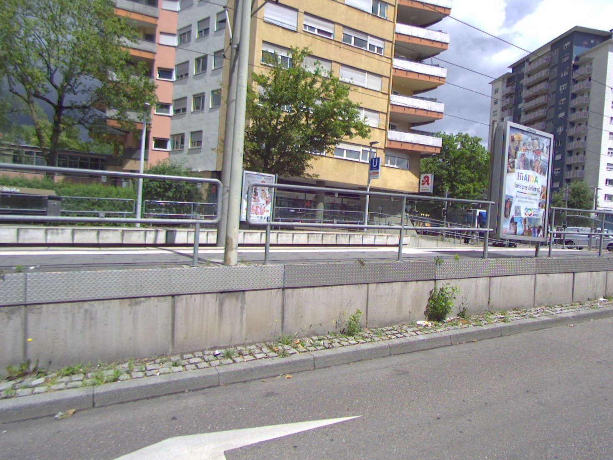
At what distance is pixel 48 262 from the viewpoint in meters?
4.17

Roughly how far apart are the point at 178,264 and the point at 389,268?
2700mm

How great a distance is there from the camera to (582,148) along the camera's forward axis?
76270 mm

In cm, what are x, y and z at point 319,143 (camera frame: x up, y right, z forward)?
(535, 89, 2633)

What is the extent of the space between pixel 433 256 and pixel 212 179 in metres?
3.30

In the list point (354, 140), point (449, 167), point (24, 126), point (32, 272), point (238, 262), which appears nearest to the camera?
point (32, 272)

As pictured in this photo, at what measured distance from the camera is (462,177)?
130 ft

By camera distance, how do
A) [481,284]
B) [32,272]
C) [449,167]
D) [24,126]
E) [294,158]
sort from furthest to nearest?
[449,167] → [24,126] → [294,158] → [481,284] → [32,272]

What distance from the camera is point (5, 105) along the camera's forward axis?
31016 mm

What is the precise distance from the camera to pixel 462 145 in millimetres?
41911

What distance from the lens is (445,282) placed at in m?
5.99

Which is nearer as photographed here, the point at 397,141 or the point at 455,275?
the point at 455,275

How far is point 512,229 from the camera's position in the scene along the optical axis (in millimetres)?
6753

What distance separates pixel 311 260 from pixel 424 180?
30.3m

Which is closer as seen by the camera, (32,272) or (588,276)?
(32,272)

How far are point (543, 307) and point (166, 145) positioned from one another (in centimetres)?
3271

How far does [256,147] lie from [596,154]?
247ft

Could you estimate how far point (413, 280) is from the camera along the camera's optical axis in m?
5.68

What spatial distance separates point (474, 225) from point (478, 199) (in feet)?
1.31

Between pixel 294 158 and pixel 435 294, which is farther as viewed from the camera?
pixel 294 158

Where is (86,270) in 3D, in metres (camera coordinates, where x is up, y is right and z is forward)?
(-0.34, -1.98, 3.82)

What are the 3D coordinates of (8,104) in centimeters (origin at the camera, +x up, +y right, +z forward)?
(876, -2158, 3107)

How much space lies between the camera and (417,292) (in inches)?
224
